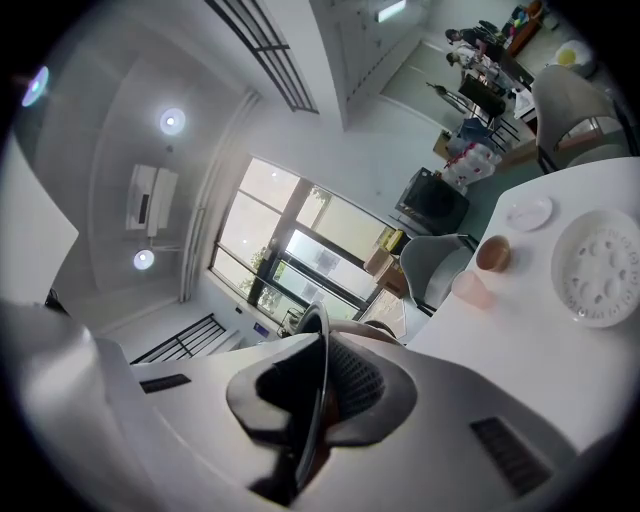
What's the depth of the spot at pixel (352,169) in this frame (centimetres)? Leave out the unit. 354.0
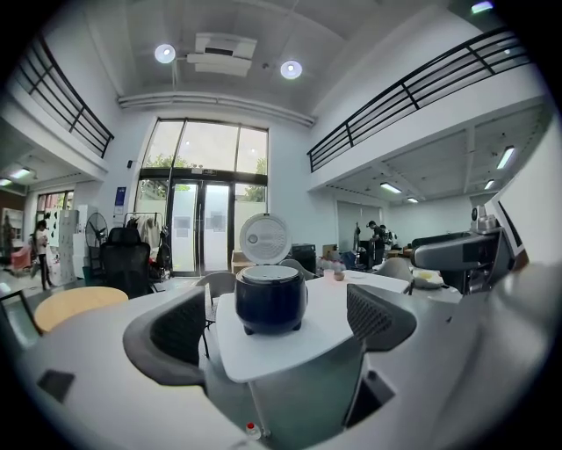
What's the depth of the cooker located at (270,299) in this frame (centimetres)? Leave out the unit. 52.8
